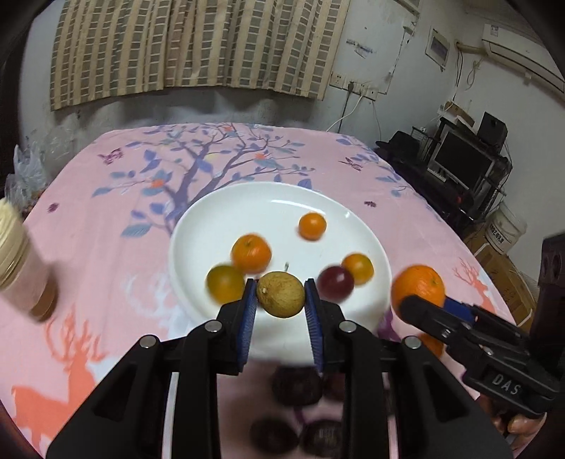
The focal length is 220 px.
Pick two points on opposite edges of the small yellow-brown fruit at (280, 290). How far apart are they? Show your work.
Physical size ≈ 2.7 cm
Edge pixels: (279, 318), (282, 271)
Size in the image = sqrt((282 - 279)^2 + (318 - 271)^2) = 47 px
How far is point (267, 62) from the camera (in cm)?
78.0
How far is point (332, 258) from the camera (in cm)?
27.8
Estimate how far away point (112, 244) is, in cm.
21.8
